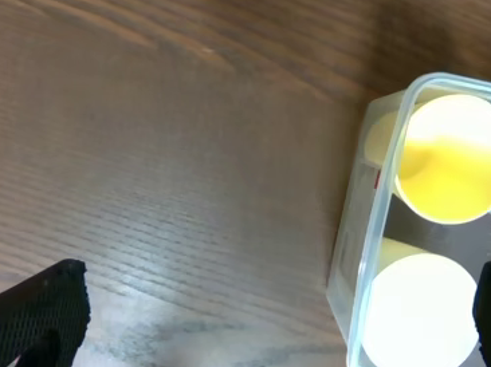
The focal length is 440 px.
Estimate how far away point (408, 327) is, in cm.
25.2
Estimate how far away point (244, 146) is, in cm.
32.6
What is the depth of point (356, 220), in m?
0.30
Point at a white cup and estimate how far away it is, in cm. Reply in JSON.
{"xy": [420, 336], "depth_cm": 25.2}
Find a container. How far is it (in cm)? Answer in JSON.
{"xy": [482, 241], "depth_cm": 35.3}
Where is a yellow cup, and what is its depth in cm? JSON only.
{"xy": [458, 154], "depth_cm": 30.2}
